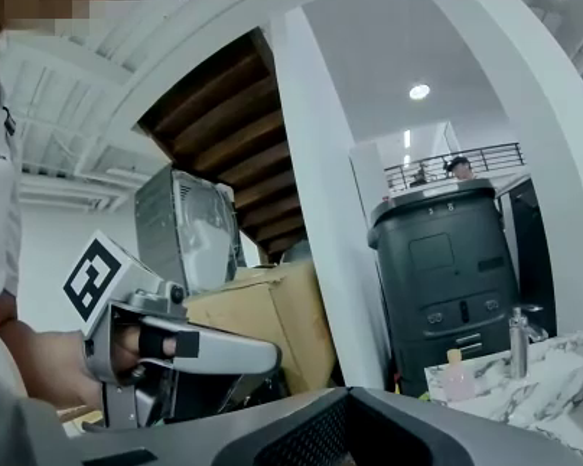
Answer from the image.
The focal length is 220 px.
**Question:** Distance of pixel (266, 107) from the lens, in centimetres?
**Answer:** Approximately 188.3 cm.

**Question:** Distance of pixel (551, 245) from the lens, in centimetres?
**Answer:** Approximately 40.8 cm.

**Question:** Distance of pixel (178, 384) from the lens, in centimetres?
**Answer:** Approximately 16.4 cm.

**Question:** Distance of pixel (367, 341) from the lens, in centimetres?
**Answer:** Approximately 81.9 cm.

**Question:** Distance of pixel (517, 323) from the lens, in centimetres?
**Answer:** Approximately 26.4 cm.

